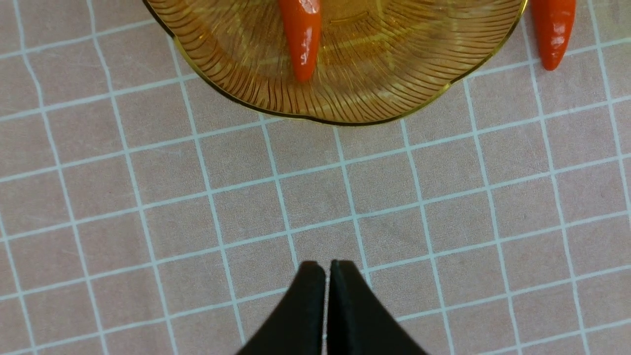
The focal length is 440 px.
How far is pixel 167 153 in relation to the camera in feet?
1.00

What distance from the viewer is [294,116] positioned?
0.895 ft

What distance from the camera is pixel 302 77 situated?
29.6 cm

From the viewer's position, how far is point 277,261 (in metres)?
0.31

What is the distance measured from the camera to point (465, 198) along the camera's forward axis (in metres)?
0.32

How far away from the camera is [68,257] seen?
308 millimetres

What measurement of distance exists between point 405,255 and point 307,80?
0.461 feet

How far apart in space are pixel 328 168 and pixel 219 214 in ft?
0.27

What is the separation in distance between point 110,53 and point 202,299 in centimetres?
17.9

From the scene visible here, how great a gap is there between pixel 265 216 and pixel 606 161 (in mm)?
245

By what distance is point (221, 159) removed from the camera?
30.7 cm

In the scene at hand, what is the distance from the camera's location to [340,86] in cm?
30.2

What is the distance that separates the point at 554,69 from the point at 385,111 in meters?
0.13

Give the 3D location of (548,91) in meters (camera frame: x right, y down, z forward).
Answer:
(0.163, -0.064, 0.316)

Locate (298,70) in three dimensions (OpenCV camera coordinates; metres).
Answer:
(-0.013, -0.074, 0.295)

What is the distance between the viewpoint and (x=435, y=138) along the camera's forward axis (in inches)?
12.32

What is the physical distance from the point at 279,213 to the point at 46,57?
188mm

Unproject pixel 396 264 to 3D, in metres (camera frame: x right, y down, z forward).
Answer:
(0.056, 0.057, 0.316)
